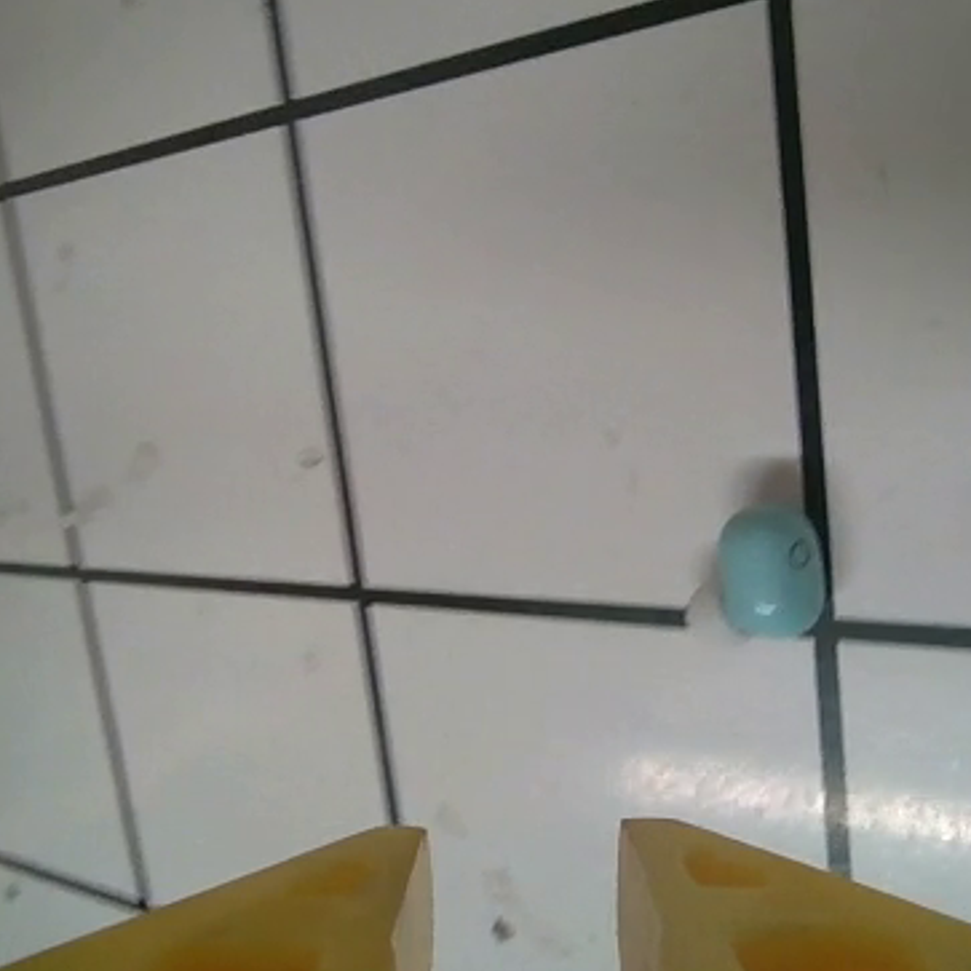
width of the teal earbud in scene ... 0.017 m.
